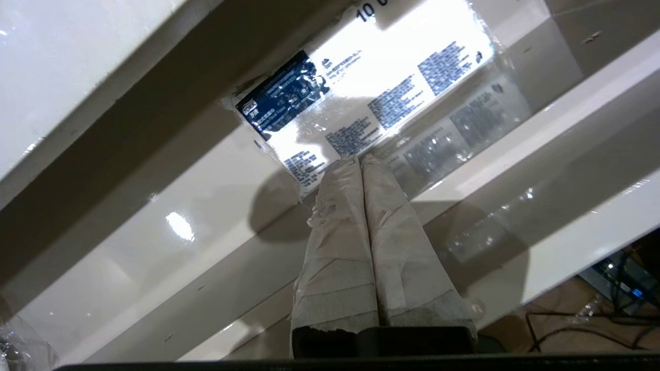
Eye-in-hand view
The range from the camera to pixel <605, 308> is 32 inches.
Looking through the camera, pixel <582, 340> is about 33 inches away.
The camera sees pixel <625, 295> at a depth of 29 inches.
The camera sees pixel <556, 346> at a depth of 33 inches.
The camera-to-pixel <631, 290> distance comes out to 29 inches.
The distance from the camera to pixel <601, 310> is 32 inches.
